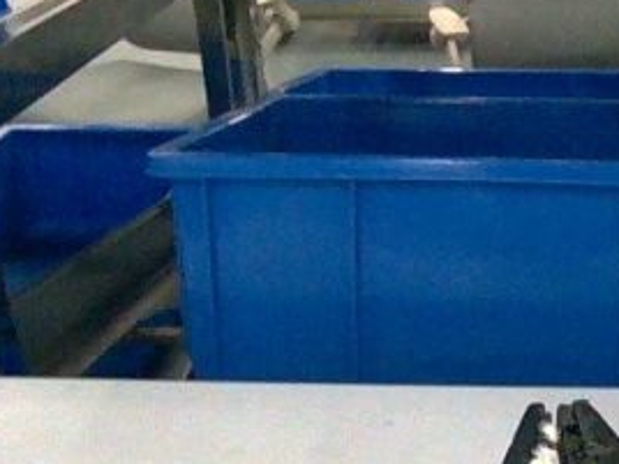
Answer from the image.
The z-distance from the camera to the spot at (583, 423) is 95 mm.
From the lens, the spot at (65, 402) is about 590 mm away.
The picture puts the spot at (296, 141) at a depth of 955 mm.
Looking through the camera, the spot at (278, 232) is about 628 mm away.
